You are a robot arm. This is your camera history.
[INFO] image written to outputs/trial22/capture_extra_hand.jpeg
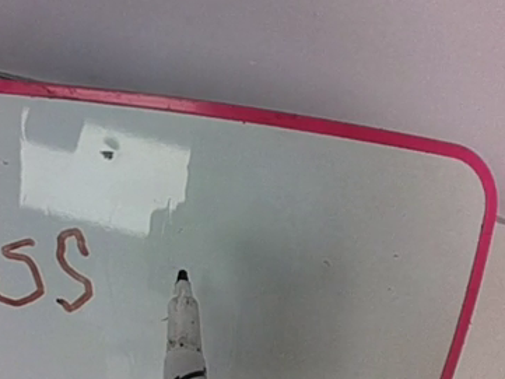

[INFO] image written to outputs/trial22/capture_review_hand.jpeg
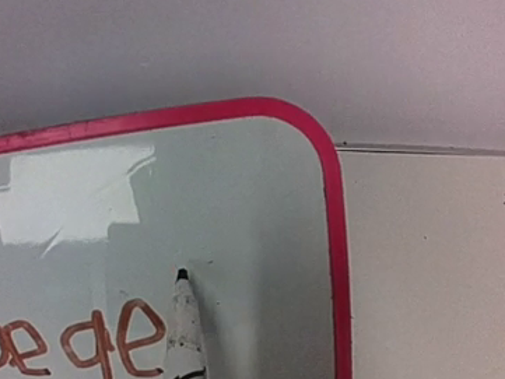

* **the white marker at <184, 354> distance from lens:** 10.7 cm
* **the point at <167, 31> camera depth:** 49.5 cm
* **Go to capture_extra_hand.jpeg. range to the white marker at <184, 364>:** 10.5 cm
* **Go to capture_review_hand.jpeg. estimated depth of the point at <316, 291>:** 15.1 cm
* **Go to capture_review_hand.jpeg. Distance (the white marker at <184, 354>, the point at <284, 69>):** 44.0 cm
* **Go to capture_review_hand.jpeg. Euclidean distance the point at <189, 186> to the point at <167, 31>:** 39.7 cm
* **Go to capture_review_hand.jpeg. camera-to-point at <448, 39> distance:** 46.0 cm
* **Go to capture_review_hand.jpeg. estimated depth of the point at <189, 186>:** 14.3 cm
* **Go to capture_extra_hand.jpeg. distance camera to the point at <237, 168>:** 18.0 cm
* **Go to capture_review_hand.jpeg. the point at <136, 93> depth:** 55.1 cm
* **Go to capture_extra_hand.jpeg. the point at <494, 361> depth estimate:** 40.0 cm
